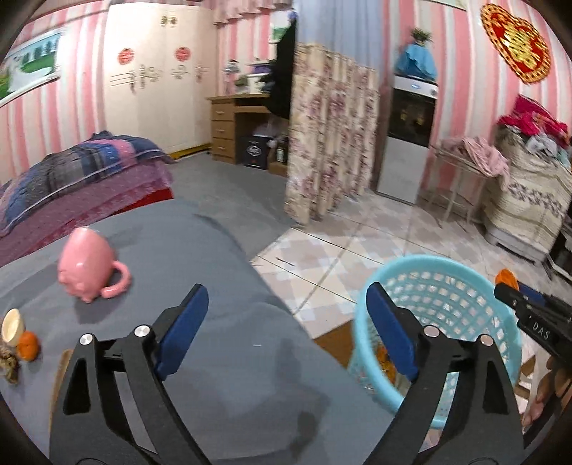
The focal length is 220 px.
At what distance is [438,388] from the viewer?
0.04m

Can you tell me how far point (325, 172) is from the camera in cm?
113.7

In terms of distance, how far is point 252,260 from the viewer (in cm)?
101.3

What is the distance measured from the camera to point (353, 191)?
148.6 cm

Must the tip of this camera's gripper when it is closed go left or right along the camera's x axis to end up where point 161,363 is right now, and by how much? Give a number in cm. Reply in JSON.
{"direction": "left", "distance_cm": 4.3}

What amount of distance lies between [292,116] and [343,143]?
14.93 inches

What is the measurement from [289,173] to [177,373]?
1025mm

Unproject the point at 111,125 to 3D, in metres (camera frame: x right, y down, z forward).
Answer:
(-1.846, -1.072, 1.590)

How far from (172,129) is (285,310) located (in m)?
2.78

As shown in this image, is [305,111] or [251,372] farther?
[305,111]

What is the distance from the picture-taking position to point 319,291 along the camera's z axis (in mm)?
867

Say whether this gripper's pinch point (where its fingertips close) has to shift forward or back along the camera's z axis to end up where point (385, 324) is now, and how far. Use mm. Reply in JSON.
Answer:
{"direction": "back", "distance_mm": 46}

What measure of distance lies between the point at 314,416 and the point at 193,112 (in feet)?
10.02

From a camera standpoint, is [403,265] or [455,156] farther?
[455,156]

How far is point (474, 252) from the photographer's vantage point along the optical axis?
1086 mm

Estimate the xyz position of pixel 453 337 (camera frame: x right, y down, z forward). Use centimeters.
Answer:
(28.9, 19.0, 26.4)

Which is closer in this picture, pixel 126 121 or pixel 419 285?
pixel 419 285

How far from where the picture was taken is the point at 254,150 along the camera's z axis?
2.08 meters

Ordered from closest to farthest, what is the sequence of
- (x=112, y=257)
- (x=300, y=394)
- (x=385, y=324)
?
(x=385, y=324), (x=300, y=394), (x=112, y=257)

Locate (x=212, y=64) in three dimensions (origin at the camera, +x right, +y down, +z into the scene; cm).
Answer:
(-100.5, -221.8, 227.7)

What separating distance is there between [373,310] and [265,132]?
2.21 m

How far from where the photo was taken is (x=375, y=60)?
105.4 cm

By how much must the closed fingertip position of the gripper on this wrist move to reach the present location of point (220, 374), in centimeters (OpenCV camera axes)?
(-5.5, 8.9, 1.9)

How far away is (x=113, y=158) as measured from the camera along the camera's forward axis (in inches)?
32.22

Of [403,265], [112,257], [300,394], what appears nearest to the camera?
[300,394]

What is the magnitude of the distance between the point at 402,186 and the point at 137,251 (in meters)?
1.79

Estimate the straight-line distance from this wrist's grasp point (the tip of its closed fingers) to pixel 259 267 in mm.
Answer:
869
